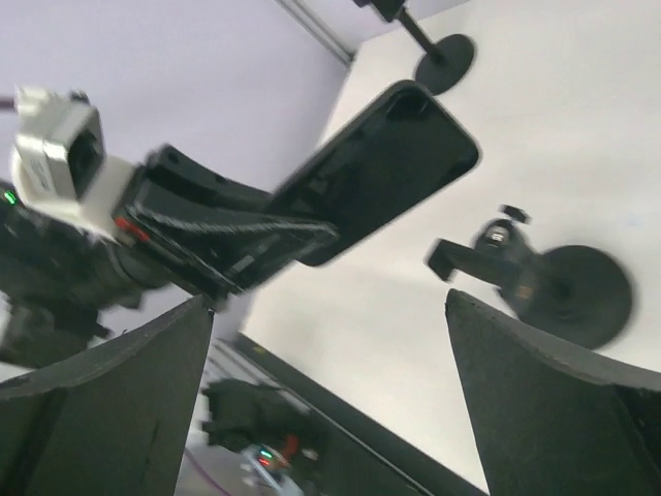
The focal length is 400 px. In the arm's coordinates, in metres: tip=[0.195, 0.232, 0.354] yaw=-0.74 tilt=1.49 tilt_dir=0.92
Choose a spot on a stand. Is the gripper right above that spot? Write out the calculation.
Stand: pixel (570, 291)
Where the gripper would land: (605, 422)
Offset right in the picture ~ 0.013 m, after correcting for the viewing angle (in raw pixels, the point is left of the landing spot)
Offset up in the picture ~ 0.116 m
Picture right, in the arm's axes = (cos(yaw), sin(yaw)) = (cos(-0.74), sin(-0.74)) = (0.738, -0.674)
Picture up, in the arm's axes = (-sin(yaw), cos(yaw)) = (0.674, 0.738)
Move = offset right * picture right + offset up * picture up = 0.013 * (0.738, -0.674) + 0.116 * (0.674, 0.738) = (0.088, 0.077) m
Target = tip + move = (0.195, 0.232) + (0.088, 0.077) = (0.283, 0.309) m
Length of the move = sqrt(0.088**2 + 0.077**2) = 0.117 m
Lined up (within 0.02 m)? 0.117 >= 0.02, so no
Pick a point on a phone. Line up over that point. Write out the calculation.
Phone: pixel (405, 149)
Where the gripper would land: (605, 422)
Offset right in the picture ~ 0.015 m, after correcting for the viewing angle (in raw pixels, the point is left of the landing spot)
Offset up in the picture ~ 0.101 m
Picture right, in the arm's axes = (cos(yaw), sin(yaw)) = (cos(-0.74), sin(-0.74)) = (0.738, -0.674)
Picture up, in the arm's axes = (-sin(yaw), cos(yaw)) = (0.674, 0.738)
Move = offset right * picture right + offset up * picture up = 0.015 * (0.738, -0.674) + 0.101 * (0.674, 0.738) = (0.079, 0.064) m
Target = tip + move = (0.195, 0.232) + (0.079, 0.064) = (0.274, 0.296) m
Length of the move = sqrt(0.079**2 + 0.064**2) = 0.102 m
Already lined up (within 0.02 m)? 0.102 >= 0.02, so no
